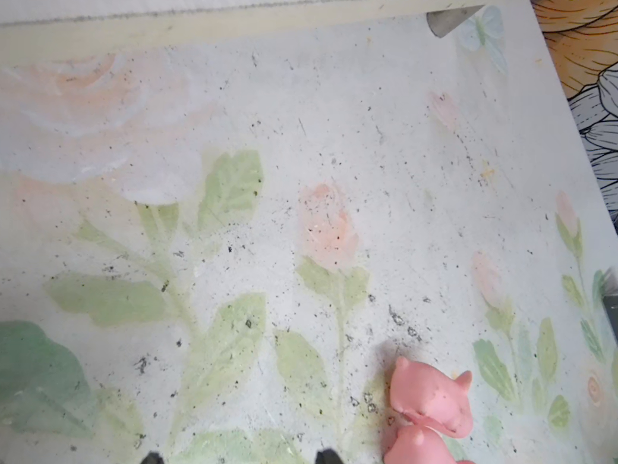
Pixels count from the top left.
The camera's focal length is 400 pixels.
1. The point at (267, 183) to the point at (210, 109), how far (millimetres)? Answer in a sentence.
The direct distance between the point at (267, 183) and the point at (210, 109) works out to 45 millimetres.
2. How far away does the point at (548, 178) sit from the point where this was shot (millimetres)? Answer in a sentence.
Seen from the camera, the point at (548, 178) lies at a depth of 451 millimetres.
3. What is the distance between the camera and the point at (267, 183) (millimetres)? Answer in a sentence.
The distance between the lens and the point at (267, 183) is 211 millimetres.
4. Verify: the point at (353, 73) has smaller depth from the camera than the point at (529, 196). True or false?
true
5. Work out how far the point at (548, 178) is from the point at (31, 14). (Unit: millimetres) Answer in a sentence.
The distance separating the point at (548, 178) and the point at (31, 14) is roughly 471 millimetres.
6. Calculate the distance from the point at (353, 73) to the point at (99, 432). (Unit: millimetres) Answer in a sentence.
The distance from the point at (353, 73) to the point at (99, 432) is 249 millimetres.
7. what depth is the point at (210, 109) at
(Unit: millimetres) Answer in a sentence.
From the lens, the point at (210, 109) is about 198 millimetres away.
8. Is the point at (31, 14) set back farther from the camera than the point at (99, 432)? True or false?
false
